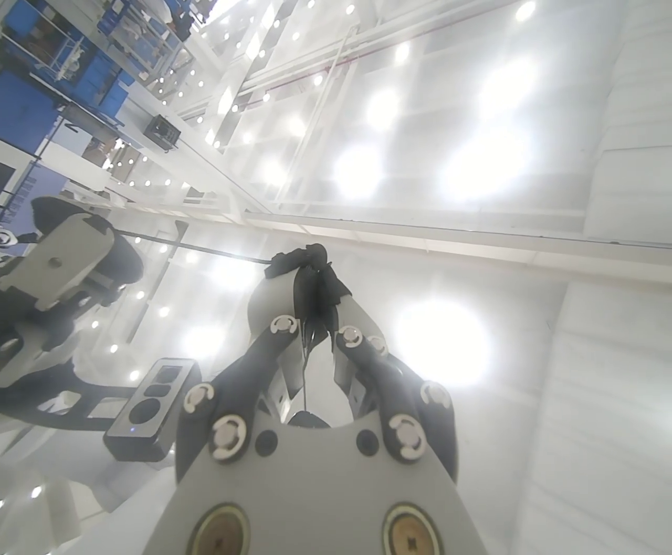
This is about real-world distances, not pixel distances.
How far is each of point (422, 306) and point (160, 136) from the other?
3524mm

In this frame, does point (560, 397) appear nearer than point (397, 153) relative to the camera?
Yes

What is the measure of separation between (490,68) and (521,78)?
0.536 m

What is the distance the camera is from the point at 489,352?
7.150 ft

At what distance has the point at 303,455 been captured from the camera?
6.1cm

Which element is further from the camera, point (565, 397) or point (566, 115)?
point (566, 115)

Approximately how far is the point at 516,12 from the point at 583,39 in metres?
1.053

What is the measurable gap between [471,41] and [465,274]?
344.6cm

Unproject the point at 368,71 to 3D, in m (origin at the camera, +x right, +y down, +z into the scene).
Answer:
(0.798, -3.576, 4.097)

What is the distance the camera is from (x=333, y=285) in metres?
0.129

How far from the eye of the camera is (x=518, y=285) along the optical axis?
7.514ft

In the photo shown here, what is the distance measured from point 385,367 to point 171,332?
19.843ft

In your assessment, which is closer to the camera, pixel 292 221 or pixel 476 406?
pixel 476 406

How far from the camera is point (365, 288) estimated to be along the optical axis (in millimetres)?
3176

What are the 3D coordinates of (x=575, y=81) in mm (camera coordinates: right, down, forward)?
(2601, -2001, 2414)

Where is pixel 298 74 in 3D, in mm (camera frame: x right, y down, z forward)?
(-507, -4213, 4901)

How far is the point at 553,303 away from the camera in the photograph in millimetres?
2061

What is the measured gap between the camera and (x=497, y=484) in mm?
1873

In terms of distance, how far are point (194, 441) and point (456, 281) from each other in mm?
2950

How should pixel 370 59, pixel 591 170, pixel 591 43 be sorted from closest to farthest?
pixel 591 170
pixel 591 43
pixel 370 59

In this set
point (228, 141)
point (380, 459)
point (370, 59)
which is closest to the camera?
point (380, 459)

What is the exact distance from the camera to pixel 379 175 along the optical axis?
10.981ft

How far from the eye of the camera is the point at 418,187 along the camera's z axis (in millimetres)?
3010
